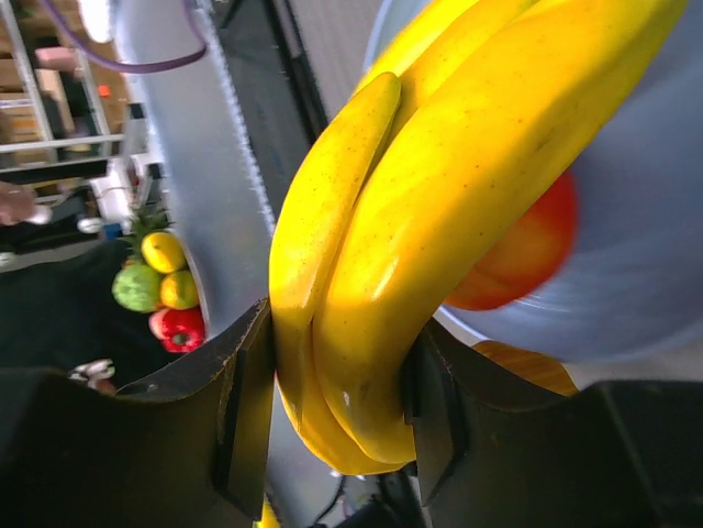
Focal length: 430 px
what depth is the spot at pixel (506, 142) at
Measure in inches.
3.5
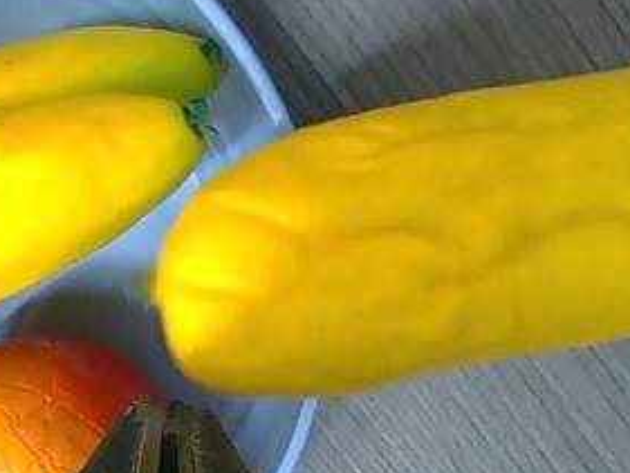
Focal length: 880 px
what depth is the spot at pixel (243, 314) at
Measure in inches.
5.4
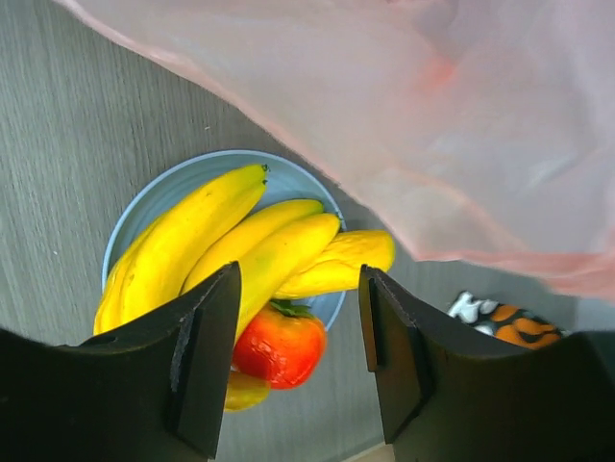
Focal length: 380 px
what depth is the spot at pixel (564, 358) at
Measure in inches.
1.6
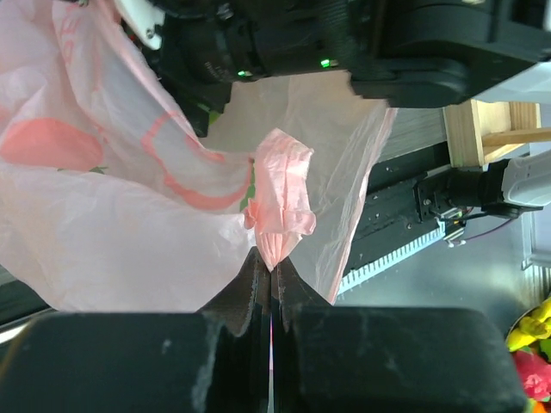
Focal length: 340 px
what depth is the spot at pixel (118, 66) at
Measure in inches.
8.0
